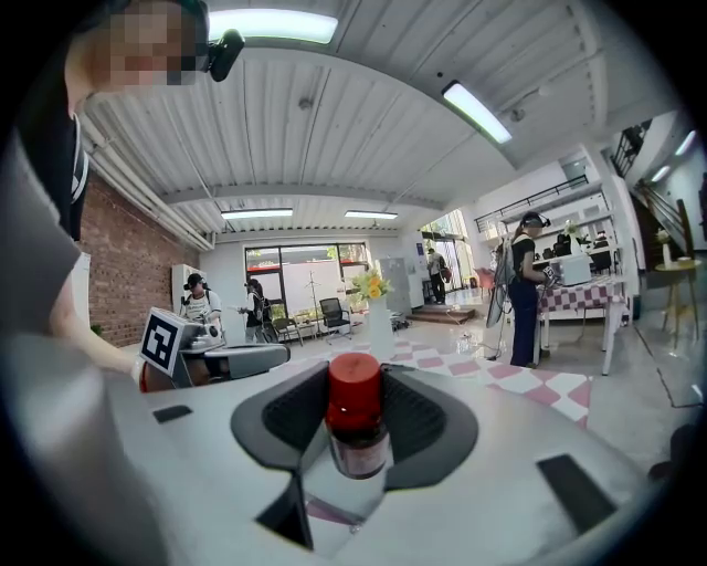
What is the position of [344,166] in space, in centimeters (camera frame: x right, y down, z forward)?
(-15.1, -172.2, 227.1)

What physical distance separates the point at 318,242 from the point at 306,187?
1.952m

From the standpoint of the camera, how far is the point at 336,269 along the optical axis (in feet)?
14.788

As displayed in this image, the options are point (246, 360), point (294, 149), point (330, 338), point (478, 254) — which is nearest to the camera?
point (246, 360)

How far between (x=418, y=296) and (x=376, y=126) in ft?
14.726

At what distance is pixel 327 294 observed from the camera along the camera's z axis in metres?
4.409

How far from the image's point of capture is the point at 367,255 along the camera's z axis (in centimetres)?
474.2

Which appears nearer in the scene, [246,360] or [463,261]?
[246,360]

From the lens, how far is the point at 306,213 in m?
3.595

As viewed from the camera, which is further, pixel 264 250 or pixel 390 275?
pixel 390 275

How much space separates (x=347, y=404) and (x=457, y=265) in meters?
5.837

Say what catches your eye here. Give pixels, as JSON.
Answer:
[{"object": "small clear bottle", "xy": [356, 441]}]

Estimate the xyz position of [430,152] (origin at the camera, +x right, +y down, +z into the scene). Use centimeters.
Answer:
(116.8, -193.2, 204.6)

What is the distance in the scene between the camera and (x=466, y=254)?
4835 mm

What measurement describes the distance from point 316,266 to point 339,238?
1.036 m

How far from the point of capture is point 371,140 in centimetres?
181.9

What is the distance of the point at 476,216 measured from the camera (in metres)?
4.314

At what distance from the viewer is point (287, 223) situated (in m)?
3.884
